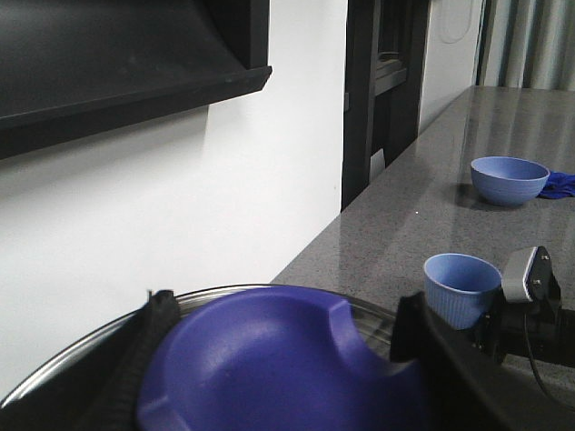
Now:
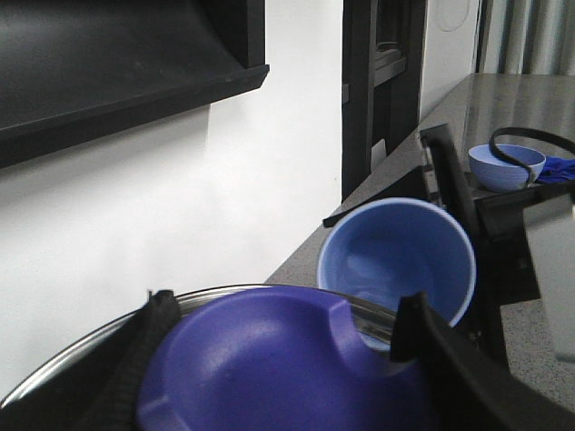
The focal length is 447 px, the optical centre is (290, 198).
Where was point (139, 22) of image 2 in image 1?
[138, 16]
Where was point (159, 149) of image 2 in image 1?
[155, 150]
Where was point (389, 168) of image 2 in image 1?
[389, 178]
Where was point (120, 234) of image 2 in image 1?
[110, 237]
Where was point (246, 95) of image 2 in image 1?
[247, 96]
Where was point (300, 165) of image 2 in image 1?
[299, 171]
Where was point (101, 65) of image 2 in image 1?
[95, 59]
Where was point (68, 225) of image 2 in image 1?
[55, 227]
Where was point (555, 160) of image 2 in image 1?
[557, 175]
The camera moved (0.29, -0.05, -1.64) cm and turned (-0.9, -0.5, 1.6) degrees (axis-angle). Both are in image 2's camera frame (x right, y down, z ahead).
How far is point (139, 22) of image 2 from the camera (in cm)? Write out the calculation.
In image 1: (138, 16)
Lens distortion: small
Without the rotation = (138, 16) rotated by (0.9, 0.5, -1.6) degrees = (136, 13)
Disparity in y = 13 - 22 = -9 px, too small to triangulate
Estimated depth ≈ 34.1 cm
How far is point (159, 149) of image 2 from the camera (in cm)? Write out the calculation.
In image 1: (155, 150)
Lens distortion: small
Without the rotation = (155, 150) rotated by (0.9, 0.5, -1.6) degrees = (158, 147)
Disparity in y = 147 - 149 = -2 px, too small to triangulate
Estimated depth ≈ 42.0 cm
